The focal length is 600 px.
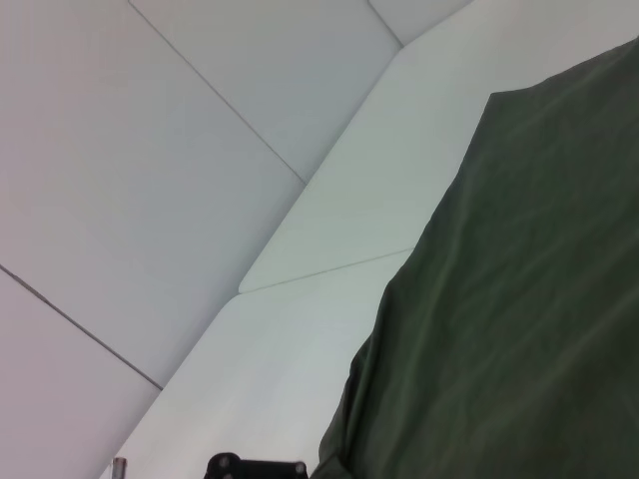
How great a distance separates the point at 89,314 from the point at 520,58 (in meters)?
0.62

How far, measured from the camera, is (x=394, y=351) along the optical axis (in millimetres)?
447

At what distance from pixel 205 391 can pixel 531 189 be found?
0.42 m

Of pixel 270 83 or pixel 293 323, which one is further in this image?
pixel 270 83

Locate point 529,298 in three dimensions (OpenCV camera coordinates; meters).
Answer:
(0.129, 0.035, 0.383)

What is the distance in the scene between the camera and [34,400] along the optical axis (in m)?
0.73

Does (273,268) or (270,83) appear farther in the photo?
(270,83)

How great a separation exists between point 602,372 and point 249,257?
0.69 metres

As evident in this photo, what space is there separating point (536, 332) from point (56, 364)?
61.5 centimetres

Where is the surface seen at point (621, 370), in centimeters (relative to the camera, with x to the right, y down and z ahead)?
(14.3, 6.2, 29.6)

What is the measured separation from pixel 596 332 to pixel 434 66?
696 millimetres

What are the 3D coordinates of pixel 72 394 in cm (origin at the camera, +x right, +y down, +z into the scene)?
(-31.5, 18.9, 76.1)

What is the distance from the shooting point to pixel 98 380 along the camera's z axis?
783 mm

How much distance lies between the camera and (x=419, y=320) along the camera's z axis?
0.45 metres

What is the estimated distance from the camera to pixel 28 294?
0.75 m

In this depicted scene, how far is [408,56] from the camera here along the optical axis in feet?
3.64

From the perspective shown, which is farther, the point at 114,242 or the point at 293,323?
the point at 114,242

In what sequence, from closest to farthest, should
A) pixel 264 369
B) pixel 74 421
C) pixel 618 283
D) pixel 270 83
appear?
pixel 618 283 < pixel 264 369 < pixel 74 421 < pixel 270 83

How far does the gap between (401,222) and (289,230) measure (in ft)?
0.99

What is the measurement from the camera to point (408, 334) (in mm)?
450

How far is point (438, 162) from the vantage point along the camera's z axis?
0.66 meters

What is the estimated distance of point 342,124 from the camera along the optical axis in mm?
1092

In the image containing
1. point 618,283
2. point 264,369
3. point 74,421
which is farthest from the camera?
point 74,421
